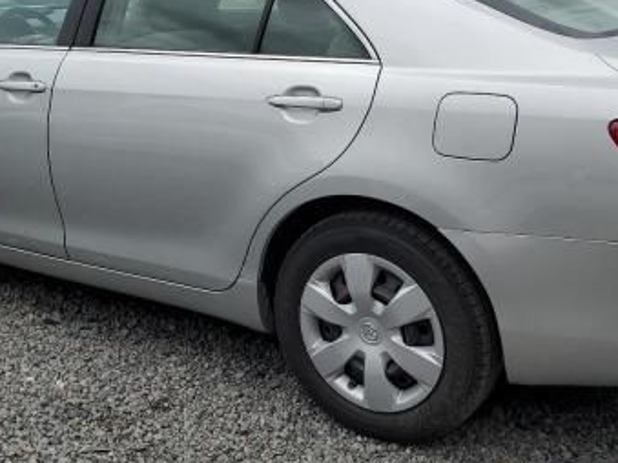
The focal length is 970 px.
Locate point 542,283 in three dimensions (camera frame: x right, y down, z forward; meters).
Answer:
(0.60, 0.13, 2.52)

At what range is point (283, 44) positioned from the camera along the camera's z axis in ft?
9.68

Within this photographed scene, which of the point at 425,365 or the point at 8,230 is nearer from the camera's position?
the point at 425,365

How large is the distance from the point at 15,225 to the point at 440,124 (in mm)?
1810

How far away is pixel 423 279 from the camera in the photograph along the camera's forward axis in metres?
2.67

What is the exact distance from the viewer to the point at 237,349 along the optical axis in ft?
11.9

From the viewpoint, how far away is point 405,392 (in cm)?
285

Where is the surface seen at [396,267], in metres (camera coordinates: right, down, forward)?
(0.24, 0.10, 2.72)

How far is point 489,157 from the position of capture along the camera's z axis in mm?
2511

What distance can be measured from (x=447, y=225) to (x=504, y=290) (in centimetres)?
23

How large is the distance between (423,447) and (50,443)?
1.13m

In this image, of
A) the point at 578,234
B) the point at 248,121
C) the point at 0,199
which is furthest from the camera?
the point at 0,199

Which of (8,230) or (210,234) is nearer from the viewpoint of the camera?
(210,234)

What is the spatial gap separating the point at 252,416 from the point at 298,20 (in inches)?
49.6

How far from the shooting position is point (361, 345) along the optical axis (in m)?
2.87

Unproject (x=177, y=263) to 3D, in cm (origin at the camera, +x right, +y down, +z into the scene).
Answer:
(-43, 10, 322)

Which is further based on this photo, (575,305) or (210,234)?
(210,234)

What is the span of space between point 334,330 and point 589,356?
2.49 feet

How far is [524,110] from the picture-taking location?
2472 millimetres

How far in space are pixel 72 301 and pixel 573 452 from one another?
6.95ft

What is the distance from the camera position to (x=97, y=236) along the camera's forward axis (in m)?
3.40

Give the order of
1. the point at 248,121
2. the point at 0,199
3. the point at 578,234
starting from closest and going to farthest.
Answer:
1. the point at 578,234
2. the point at 248,121
3. the point at 0,199

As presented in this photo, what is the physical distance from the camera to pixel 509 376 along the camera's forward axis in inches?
106
